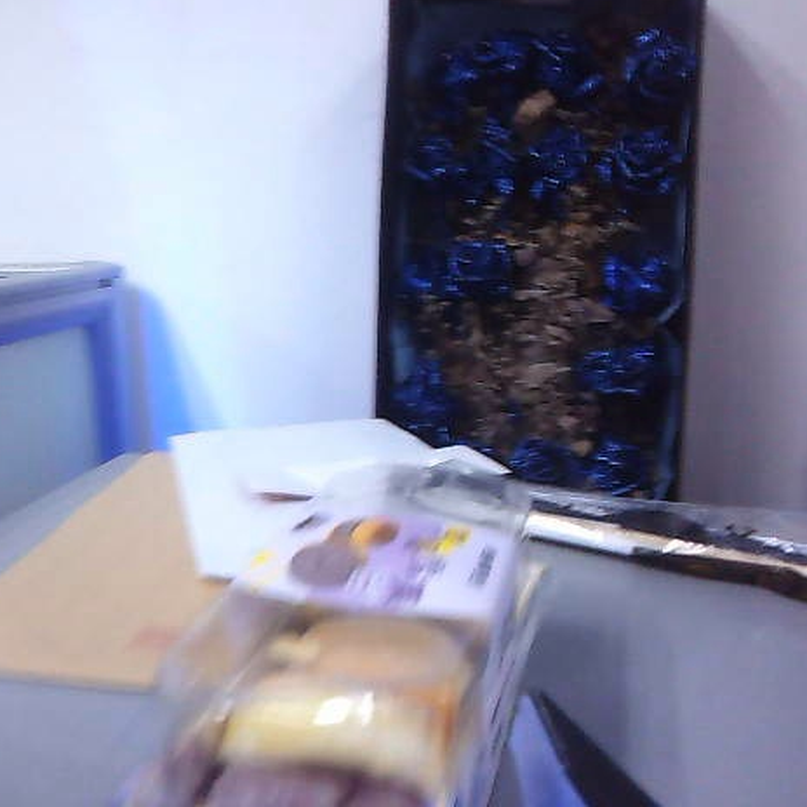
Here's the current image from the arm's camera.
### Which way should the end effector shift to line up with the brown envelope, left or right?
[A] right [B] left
B

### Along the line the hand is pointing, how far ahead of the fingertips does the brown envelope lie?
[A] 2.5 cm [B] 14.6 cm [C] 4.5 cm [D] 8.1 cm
B

